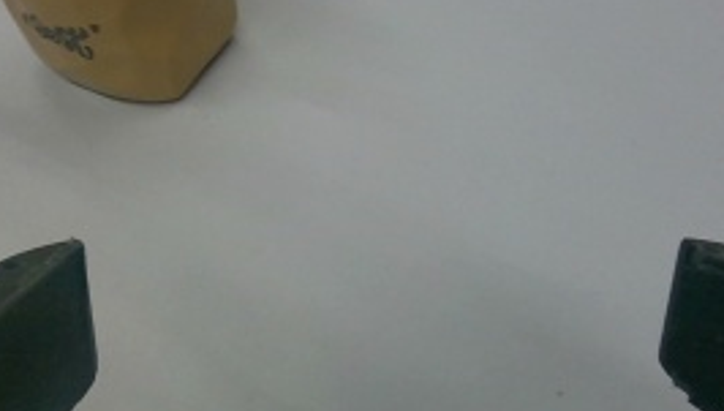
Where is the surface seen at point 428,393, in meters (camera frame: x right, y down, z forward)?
(0.018, 0.050, 0.159)

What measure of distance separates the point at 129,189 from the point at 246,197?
1.67 inches

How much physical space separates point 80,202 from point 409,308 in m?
0.119

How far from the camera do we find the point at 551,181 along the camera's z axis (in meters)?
0.198

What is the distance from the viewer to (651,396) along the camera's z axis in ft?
0.516

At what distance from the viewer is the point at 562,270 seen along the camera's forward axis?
0.588ft

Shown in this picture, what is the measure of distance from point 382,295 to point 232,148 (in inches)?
3.10

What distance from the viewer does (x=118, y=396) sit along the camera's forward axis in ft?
0.523

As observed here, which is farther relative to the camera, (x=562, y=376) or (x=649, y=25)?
(x=649, y=25)

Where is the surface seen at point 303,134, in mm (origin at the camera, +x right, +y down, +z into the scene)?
(-21, -25, 214)

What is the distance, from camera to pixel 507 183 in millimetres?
198

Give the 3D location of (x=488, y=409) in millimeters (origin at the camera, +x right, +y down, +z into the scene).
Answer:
(33, 54, 156)

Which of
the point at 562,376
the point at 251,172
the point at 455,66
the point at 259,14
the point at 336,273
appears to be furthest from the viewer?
the point at 259,14

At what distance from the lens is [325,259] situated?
0.601 feet

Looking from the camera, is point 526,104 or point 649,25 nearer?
point 526,104

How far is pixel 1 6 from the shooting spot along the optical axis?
26.6 cm

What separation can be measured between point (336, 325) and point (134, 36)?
0.118 meters

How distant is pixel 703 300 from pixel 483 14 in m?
0.186

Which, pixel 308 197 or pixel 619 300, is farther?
pixel 308 197

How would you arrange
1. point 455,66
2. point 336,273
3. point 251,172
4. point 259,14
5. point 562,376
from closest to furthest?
1. point 562,376
2. point 336,273
3. point 251,172
4. point 455,66
5. point 259,14

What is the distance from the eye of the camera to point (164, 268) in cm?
18.3

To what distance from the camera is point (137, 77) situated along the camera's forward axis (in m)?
0.210

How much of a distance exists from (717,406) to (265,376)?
0.110 metres
